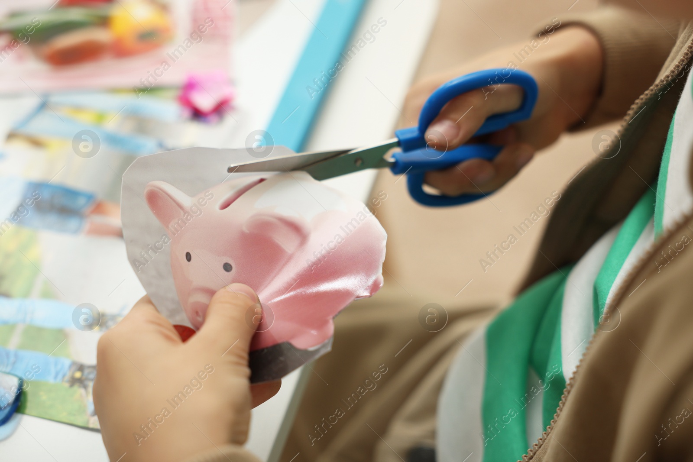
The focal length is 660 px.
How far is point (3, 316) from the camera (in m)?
0.29
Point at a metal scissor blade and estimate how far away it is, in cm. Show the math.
Position in the image: (323, 161)
Edge pixels: (227, 169), (398, 145)
Apparent size = √((398 - 227)² + (169 - 145)²) = 173 px
Actual size ≈ 7.0 cm
Depth = focal length · actual size / apparent size = 660 · 7.0 / 173 = 26.7 cm
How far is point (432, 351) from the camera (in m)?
0.36
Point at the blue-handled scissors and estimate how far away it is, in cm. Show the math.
Position in the image: (415, 141)
Edge pixels: (228, 170), (535, 101)
Apparent size = √((535 - 228)² + (170 - 101)²) = 315 px
Actual size ≈ 13.5 cm
Depth = focal length · actual size / apparent size = 660 · 13.5 / 315 = 28.3 cm
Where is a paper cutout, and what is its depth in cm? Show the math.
Position in the image: (257, 252)
Edge pixels: (124, 198), (369, 295)
Apparent size = √((369 - 124)² + (295 - 198)²) = 264 px
Actual size ≈ 9.3 cm
Depth = focal length · actual size / apparent size = 660 · 9.3 / 264 = 23.3 cm
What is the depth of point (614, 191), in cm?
29.6
